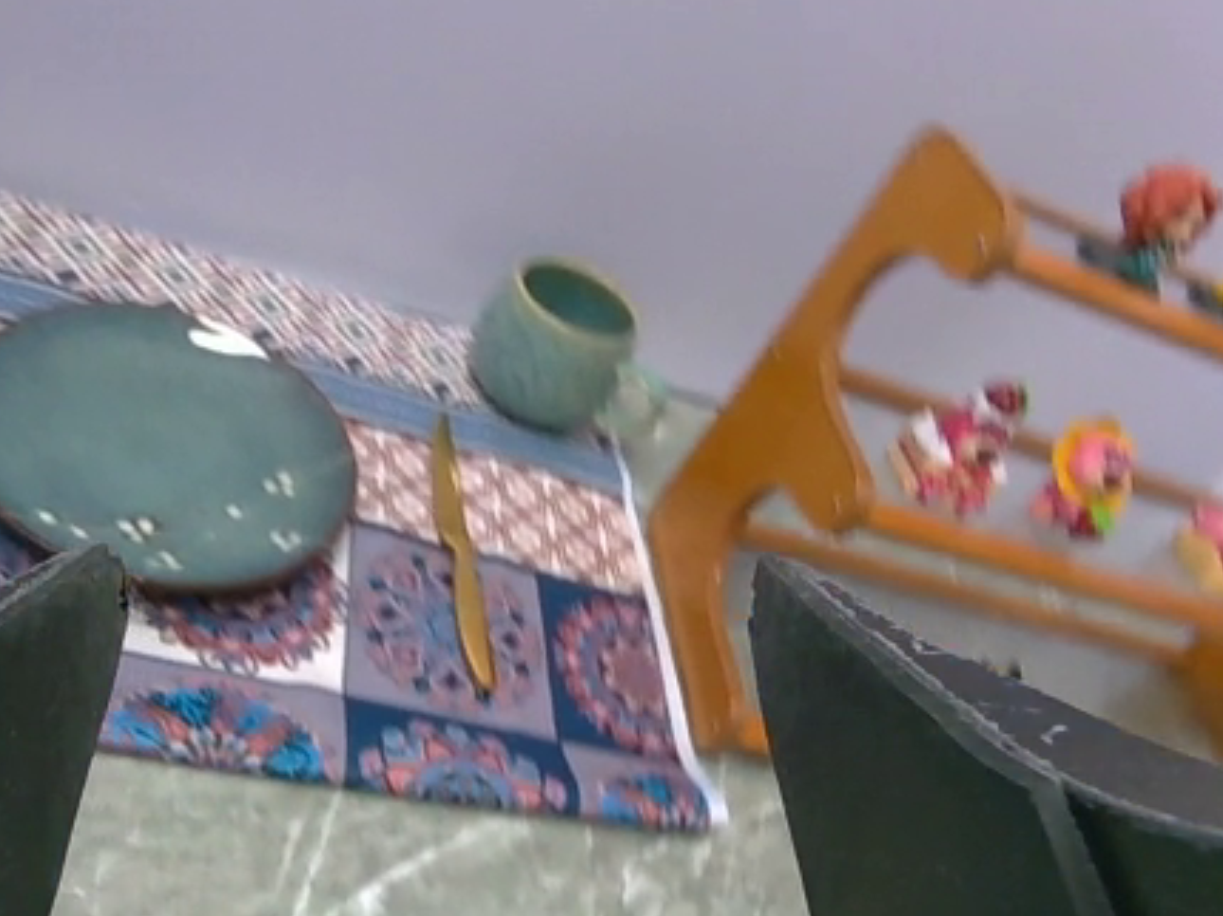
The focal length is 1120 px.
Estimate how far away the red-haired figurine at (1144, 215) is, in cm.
56.0
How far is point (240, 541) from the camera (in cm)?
56.8
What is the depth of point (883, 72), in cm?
73.2
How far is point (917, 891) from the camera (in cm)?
9.1
